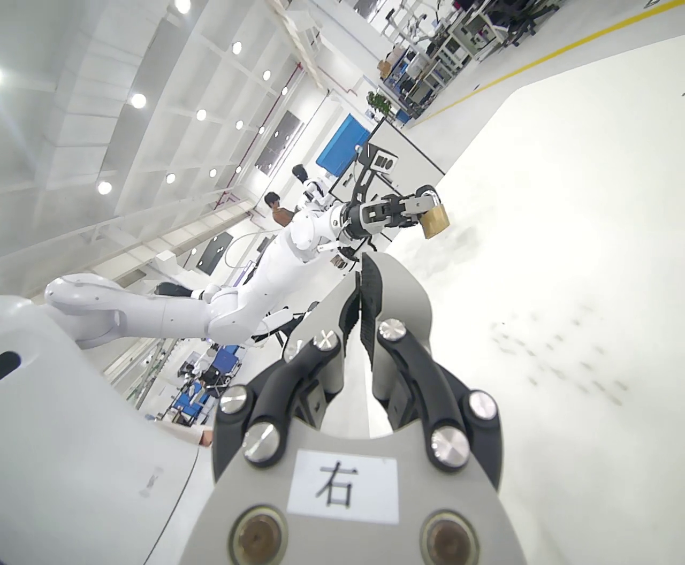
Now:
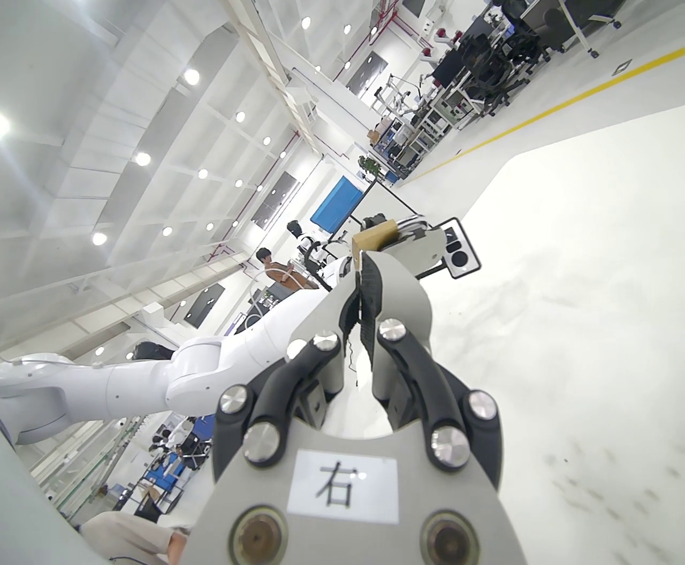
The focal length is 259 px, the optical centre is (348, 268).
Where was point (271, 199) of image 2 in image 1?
[274, 143]
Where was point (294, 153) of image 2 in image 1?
[297, 89]
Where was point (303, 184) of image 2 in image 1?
[307, 125]
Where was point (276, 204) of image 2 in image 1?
[280, 147]
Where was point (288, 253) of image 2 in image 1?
[295, 199]
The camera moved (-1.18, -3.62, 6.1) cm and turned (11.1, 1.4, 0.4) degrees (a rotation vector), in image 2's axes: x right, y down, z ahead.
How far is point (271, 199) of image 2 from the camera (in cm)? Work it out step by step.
In image 1: (274, 143)
Lens distortion: small
Corrected for the turn = (274, 143) rotated by (-11.1, -1.4, -0.4) degrees = (272, 200)
Disparity in x = 272 − 271 = 1 px, too small to triangulate
Estimated depth ≈ 698.7 cm
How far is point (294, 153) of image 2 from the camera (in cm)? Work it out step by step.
In image 1: (297, 89)
Lens distortion: small
Corrected for the turn = (297, 89) rotated by (-11.1, -1.4, -0.4) degrees = (295, 155)
Disparity in y = 155 − 153 = 2 px, too small to triangulate
Estimated depth ≈ 700.9 cm
